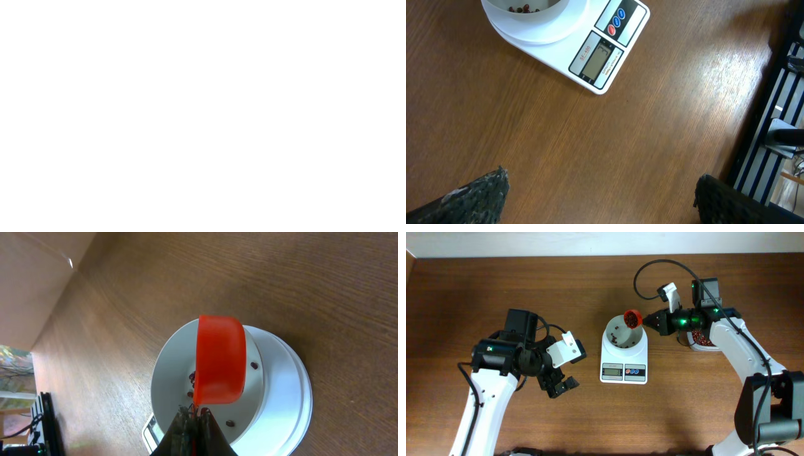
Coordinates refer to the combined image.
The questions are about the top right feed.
shift to point the fingers at the scale at pixel (599, 59) ... 8 millimeters to the left, then 13 millimeters up
gripper approach offset of the scale at pixel (599, 59) ... 221 millimeters
